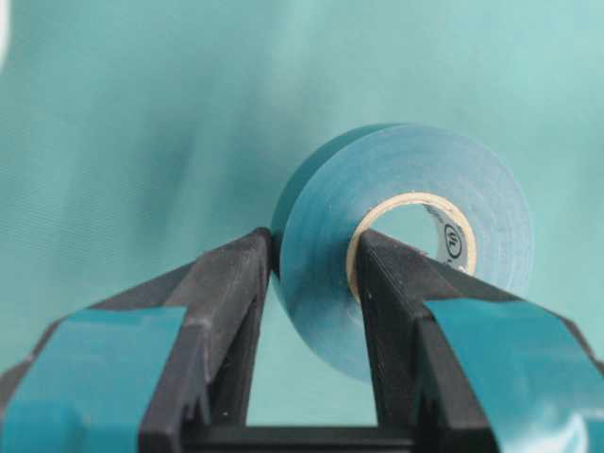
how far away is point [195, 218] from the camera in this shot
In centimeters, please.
Roughly 21.2 cm.
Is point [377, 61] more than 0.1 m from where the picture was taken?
Yes.
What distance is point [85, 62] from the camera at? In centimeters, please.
Roughly 19.4 cm.
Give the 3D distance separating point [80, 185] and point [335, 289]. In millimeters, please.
Roughly 101 mm.
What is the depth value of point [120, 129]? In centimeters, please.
Roughly 20.0 cm.
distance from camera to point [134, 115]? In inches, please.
Roughly 7.9 in.
